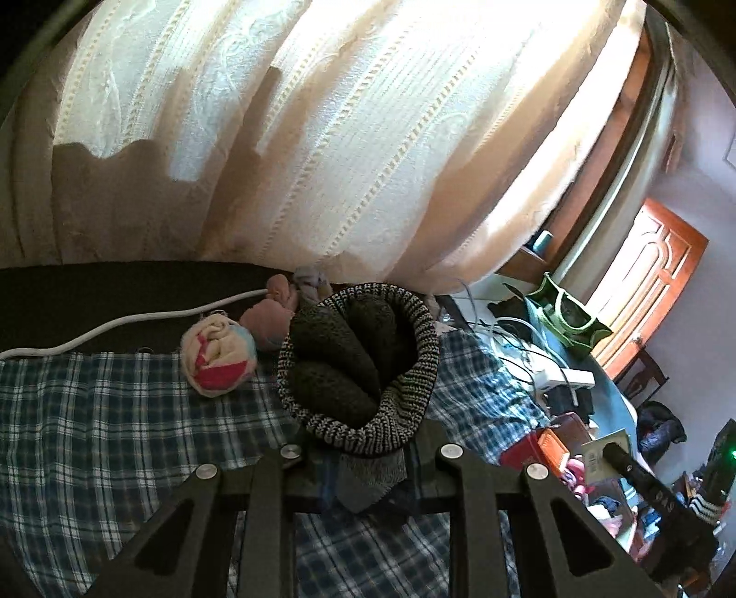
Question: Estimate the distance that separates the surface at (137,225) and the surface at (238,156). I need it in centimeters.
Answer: 14.5cm or so.

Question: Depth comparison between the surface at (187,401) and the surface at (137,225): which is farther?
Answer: It would be the surface at (137,225).

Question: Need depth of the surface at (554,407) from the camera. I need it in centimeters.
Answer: 47.8cm from the camera.

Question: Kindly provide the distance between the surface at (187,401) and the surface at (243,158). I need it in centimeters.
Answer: Straight line: 25.6cm.

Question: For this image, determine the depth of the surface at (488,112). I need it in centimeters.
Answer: Roughly 33.0cm.

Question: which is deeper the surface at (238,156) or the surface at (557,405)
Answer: The surface at (557,405) is farther.

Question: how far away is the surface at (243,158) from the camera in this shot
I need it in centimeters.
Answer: About 25.3cm from the camera.

